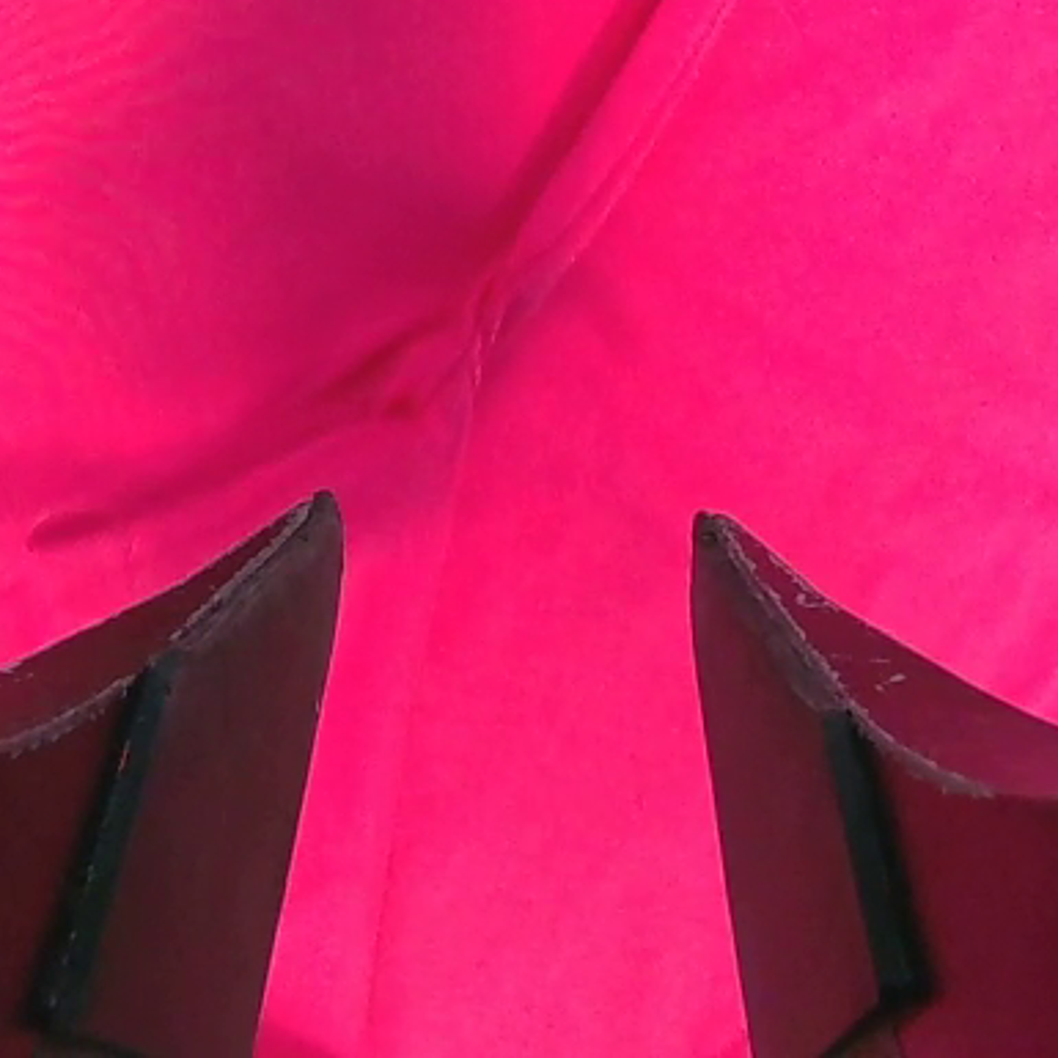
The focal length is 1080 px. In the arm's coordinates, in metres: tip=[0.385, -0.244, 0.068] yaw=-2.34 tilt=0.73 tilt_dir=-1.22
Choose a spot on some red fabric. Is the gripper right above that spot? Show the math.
Red fabric: at (886, 152)
Spot straight below the gripper: (426, 440)
Error right in the image ≈ 0.097 m
Error up in the image ≈ 0.051 m
Image right, in the arm's axes = (cos(yaw), sin(yaw)) = (cos(-2.34), sin(-2.34)) = (-0.696, -0.718)
Image up, in the arm's axes = (-sin(yaw), cos(yaw)) = (0.718, -0.696)
Move = error right × image right + error up × image up = 0.097 × (-0.696, -0.718) + 0.051 × (0.718, -0.696) = (-0.031, -0.105) m
Target = tip + move = (0.385, -0.244) + (-0.031, -0.105) = (0.354, -0.349) m
Length of the move = √((-0.031)² + (-0.105)²) = 0.109 m
Lined up (within 0.02 m)? 0.109 ≥ 0.02, so no
